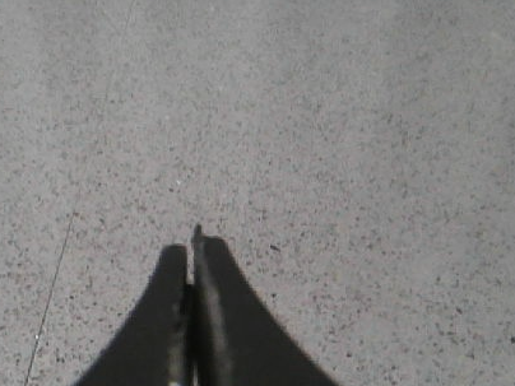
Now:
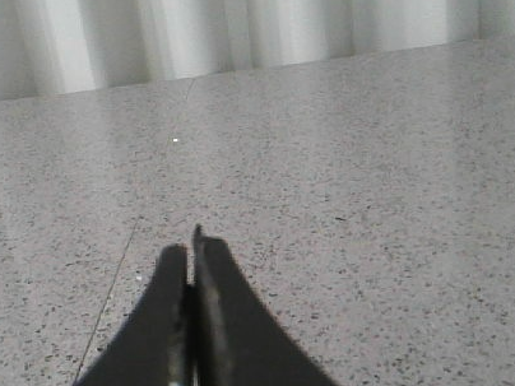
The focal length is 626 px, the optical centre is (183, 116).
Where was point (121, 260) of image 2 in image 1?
[55, 277]
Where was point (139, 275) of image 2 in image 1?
[74, 303]
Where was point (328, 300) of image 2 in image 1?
hidden
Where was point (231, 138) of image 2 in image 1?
[172, 103]
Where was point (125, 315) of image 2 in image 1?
[58, 359]
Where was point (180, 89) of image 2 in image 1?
[119, 8]
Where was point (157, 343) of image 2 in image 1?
on the gripper
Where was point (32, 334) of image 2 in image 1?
out of view
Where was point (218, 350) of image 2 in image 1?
on the gripper
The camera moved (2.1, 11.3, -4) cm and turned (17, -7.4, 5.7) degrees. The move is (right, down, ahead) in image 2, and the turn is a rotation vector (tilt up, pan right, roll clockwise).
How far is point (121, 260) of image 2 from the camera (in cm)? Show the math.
In image 1: (55, 277)
Lens distortion: small
Without the rotation = (55, 277) rotated by (-17, 7.4, -5.7) degrees = (155, 503)
Shift in y = 503 − 260 = 243 px
Pixels from centre = 503 − 116 = 387 px
Depth = (focal length × move down − pixels from centre × move ahead) ÷ shift = (626 × 11.3 − 387 × (-4)) ÷ 243 = (7073.8 − (-1548)) ÷ 243 = 8621.8 ÷ 243 = 35.5 cm
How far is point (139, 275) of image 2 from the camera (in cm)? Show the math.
In image 1: (74, 303)
Lens distortion: small
Without the rotation = (74, 303) rotated by (-17, 7.4, -5.7) degrees = (178, 536)
Shift in y = 536 − 275 = 261 px
Pixels from centre = 536 − 116 = 420 px
Depth = (focal length × move down − pixels from centre × move ahead) ÷ shift = (626 × 11.3 − 420 × (-4)) ÷ 261 = (7073.8 − (-1680)) ÷ 261 = 8753.8 ÷ 261 = 33.5 cm
